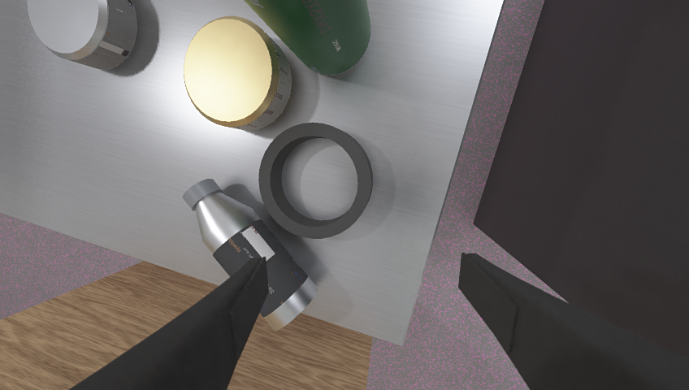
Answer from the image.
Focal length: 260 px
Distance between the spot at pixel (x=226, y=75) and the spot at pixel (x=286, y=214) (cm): 12.2 cm
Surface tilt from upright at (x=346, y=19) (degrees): 0 degrees
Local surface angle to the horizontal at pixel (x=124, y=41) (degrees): 90 degrees
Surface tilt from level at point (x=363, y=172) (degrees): 0 degrees
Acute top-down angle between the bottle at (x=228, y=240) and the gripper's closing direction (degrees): 50 degrees
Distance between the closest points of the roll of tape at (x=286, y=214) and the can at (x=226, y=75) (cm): 1.9 cm
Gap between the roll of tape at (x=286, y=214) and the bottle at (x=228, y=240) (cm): 1.3 cm
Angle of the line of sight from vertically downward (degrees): 13 degrees
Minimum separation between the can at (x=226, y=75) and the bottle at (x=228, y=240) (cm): 4.8 cm
